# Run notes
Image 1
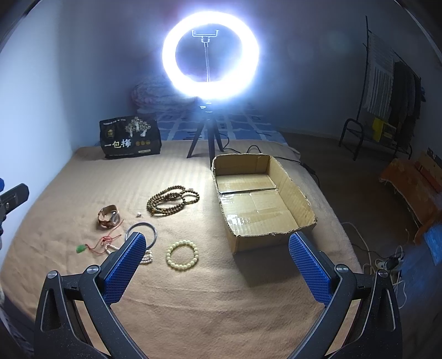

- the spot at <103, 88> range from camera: 704mm
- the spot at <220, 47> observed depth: 330mm
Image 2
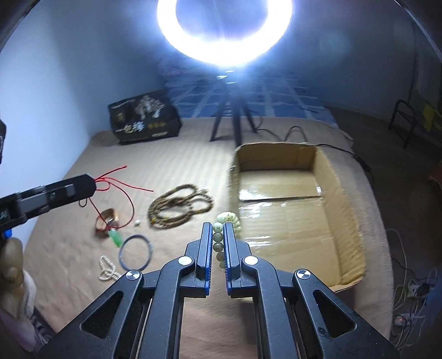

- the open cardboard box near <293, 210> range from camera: 259mm
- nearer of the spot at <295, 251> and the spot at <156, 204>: The spot at <295, 251>
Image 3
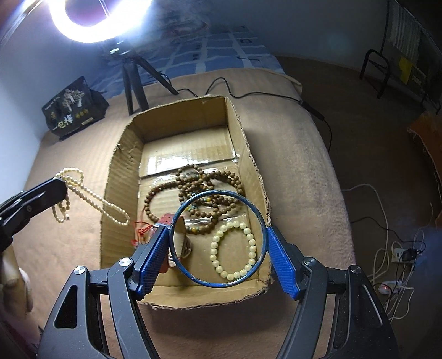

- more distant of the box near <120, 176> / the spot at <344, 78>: The spot at <344, 78>
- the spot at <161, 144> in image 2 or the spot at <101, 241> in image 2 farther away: The spot at <161, 144> in image 2
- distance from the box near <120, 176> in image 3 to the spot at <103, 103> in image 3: 348mm
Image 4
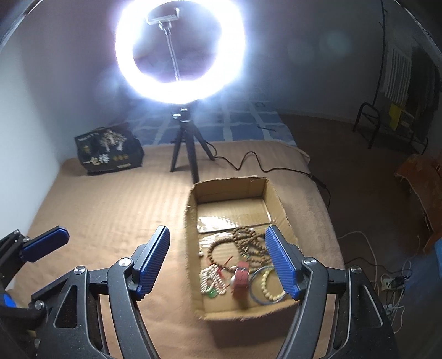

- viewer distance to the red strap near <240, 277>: 209mm
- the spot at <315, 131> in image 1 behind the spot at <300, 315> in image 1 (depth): 1466mm
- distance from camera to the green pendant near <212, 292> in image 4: 238mm
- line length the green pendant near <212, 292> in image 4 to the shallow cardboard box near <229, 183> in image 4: 216mm
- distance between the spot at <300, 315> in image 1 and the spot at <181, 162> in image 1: 509mm
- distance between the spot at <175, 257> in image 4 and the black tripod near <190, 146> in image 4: 238mm
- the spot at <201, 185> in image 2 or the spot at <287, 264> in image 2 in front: The spot at <287, 264> in image 2
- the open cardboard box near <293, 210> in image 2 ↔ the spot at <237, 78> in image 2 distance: 277mm
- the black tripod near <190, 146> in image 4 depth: 373mm
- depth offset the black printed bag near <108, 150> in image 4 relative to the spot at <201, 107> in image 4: -407mm
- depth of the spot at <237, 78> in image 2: 299mm
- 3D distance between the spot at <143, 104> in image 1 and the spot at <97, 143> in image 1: 488mm
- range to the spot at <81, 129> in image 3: 377mm
